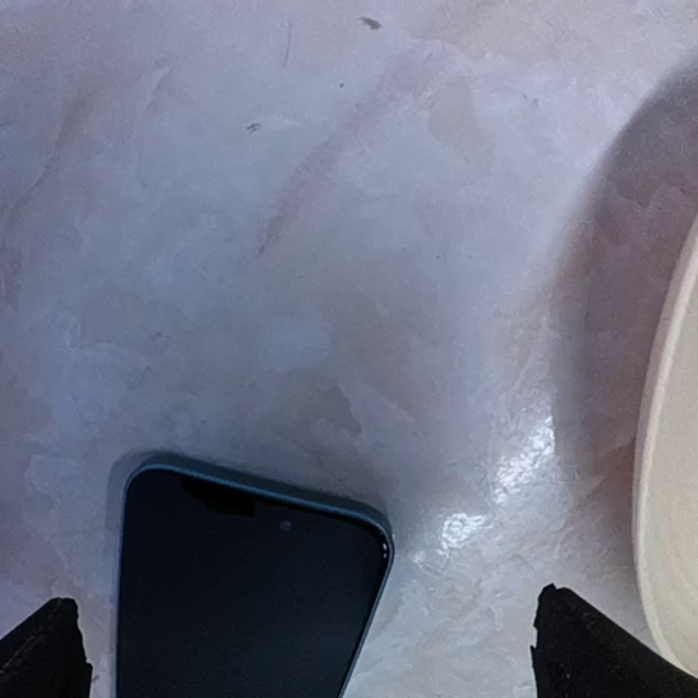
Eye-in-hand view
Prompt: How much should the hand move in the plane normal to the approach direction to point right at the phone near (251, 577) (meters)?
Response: left: 0.014 meters; down: 0.022 meters

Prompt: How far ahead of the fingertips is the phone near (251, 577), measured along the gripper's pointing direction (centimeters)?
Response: around 3.3 centimeters

